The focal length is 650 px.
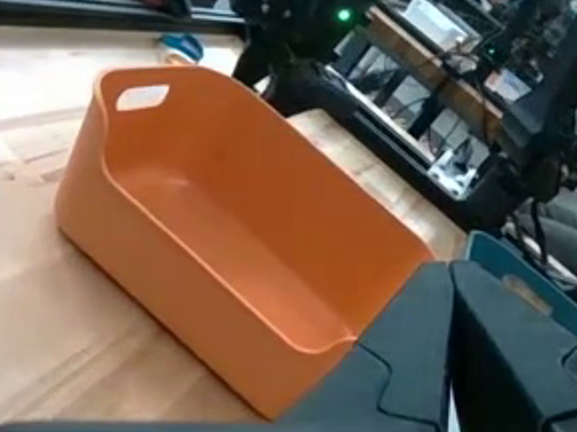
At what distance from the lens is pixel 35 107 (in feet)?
1.413

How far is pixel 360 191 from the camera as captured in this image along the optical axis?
0.421m

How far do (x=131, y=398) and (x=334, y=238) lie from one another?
6.92 inches

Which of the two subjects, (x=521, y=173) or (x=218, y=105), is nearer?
(x=218, y=105)

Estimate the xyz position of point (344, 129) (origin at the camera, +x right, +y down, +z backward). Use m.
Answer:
(0.070, -0.105, -0.787)

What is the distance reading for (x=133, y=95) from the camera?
1.253 feet

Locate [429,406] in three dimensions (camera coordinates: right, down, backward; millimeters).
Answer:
(13, 18, -60)

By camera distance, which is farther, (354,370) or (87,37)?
(87,37)

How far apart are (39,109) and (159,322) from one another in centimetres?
17.3

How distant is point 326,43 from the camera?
55.3cm

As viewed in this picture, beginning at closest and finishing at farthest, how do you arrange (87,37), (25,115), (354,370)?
(354,370), (25,115), (87,37)

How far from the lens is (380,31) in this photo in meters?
1.920

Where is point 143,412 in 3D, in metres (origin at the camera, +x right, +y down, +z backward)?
(-0.060, 0.085, -0.299)

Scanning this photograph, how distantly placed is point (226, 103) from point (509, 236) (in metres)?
0.480

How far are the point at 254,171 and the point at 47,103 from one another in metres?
0.138

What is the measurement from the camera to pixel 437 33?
2175 mm

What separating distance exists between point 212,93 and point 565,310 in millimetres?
325

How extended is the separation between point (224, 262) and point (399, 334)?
342 millimetres

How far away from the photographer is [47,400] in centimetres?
27.8

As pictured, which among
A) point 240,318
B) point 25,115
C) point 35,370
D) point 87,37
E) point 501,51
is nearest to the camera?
point 35,370

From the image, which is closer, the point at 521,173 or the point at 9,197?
the point at 9,197

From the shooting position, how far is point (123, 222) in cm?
32.6

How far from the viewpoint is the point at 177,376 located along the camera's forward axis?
0.326 m
